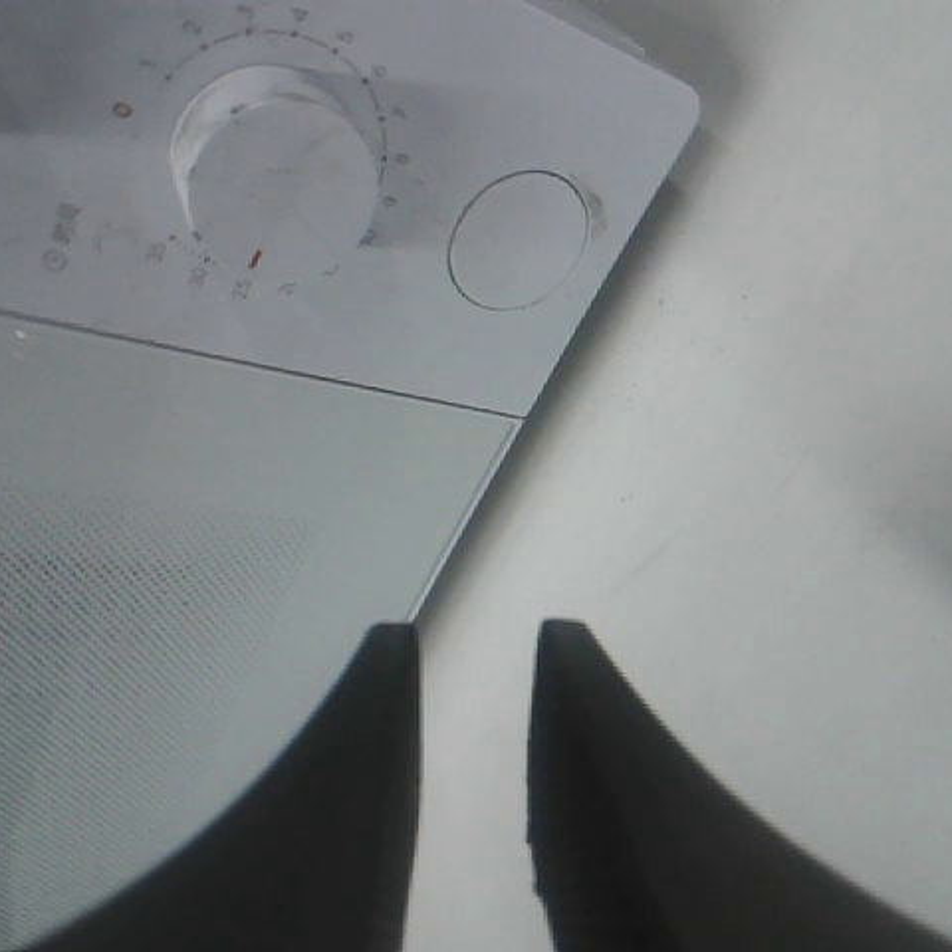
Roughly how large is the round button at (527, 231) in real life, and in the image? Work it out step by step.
Physical size ≈ 3.6 cm
Endpoints: (464, 295), (574, 184)
Size in pixels = sqrt((574 - 464)^2 + (295 - 184)^2) = 156 px
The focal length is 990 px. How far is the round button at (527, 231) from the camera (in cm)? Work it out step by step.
Depth = focal length * physical size / size in pixels = 990 * 3.6 / 156 = 22.8 cm
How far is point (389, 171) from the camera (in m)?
0.21
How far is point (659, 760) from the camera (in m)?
0.09
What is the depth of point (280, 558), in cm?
26.6
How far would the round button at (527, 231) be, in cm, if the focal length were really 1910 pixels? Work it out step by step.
Depth = focal length * physical size / size in pixels = 1910 * 3.6 / 156 = 44.1 cm
